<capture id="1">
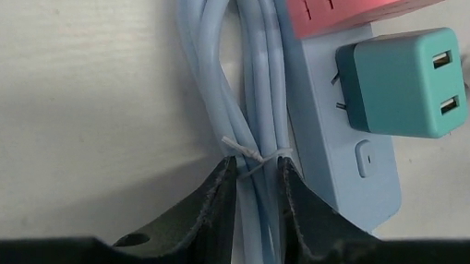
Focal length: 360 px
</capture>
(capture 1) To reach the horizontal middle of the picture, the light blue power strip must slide left.
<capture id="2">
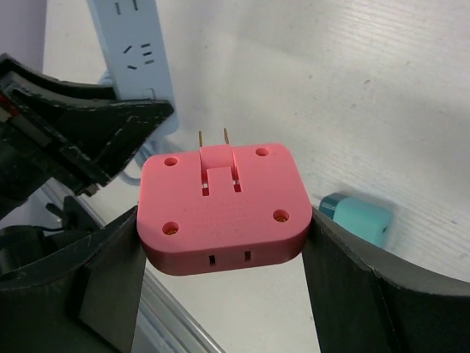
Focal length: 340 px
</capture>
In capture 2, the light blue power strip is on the left.
